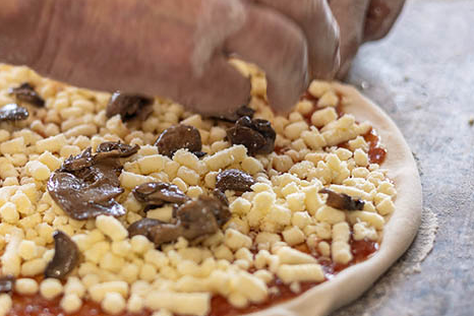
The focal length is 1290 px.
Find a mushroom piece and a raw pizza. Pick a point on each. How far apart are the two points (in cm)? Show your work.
Mushroom piece: at (185, 222), depth ≈ 60.3 cm
Raw pizza: at (99, 215), depth ≈ 61.6 cm
Offset across the image ≈ 4.1 cm
Depth offset = 61.6 - 60.3 = 1.3 cm
Straight-line distance = √(offset across the image² + depth offset²) = √(4.1² + 1.3²) = 4.3 cm
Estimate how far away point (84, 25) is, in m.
0.573
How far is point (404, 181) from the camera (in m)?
0.662
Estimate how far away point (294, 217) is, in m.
0.623
